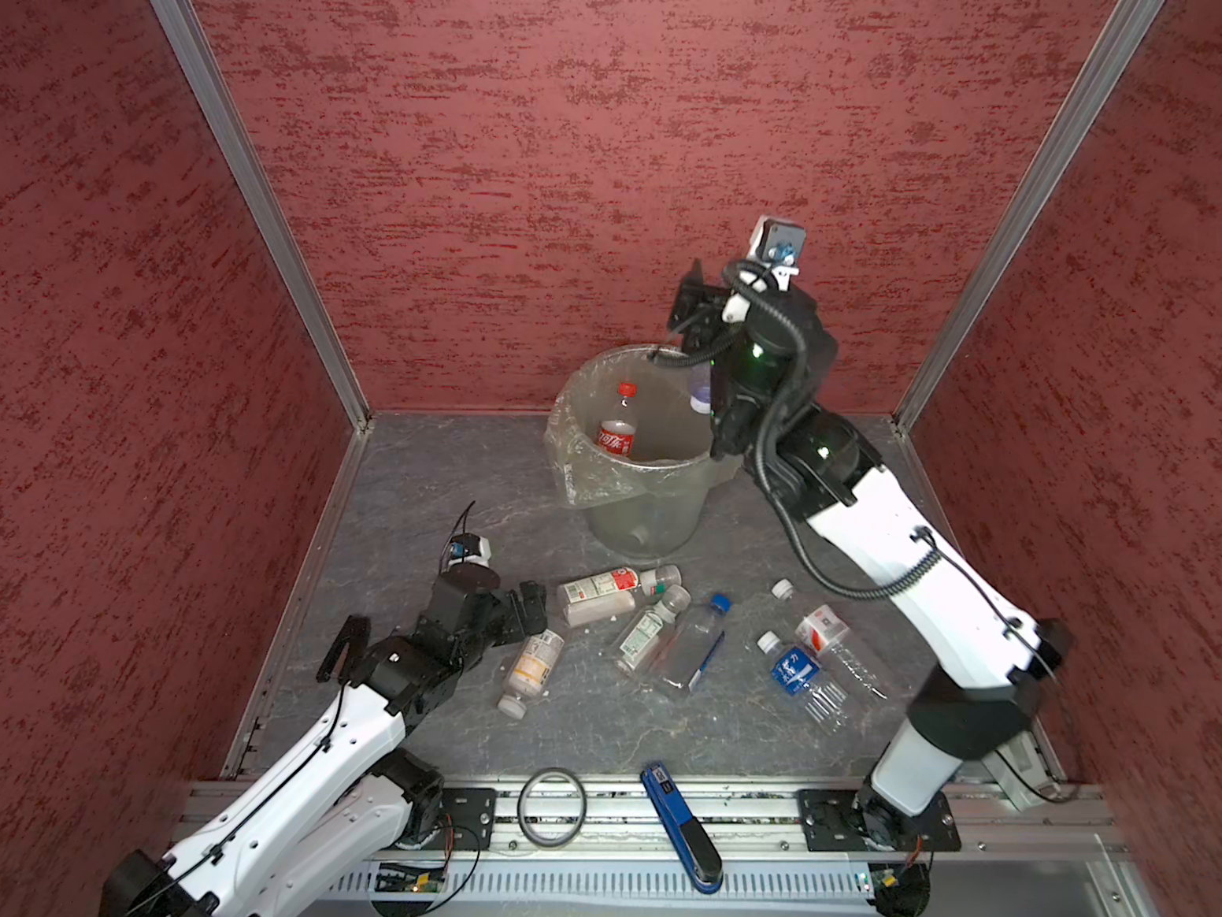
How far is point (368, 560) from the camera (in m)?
1.017
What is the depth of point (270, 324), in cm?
96.4
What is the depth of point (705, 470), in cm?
89.5
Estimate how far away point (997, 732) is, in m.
0.441
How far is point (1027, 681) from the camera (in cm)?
41.5
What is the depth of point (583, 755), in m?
0.814
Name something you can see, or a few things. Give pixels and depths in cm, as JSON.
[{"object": "blue black handheld tool", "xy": [698, 852], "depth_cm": 71.7}, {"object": "black rubber ring", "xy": [545, 770], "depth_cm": 79.8}]
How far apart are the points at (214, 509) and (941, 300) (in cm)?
126.0
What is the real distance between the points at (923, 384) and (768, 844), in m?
0.905
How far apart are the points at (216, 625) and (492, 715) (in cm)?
41.9
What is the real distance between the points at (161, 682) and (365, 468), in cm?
51.4
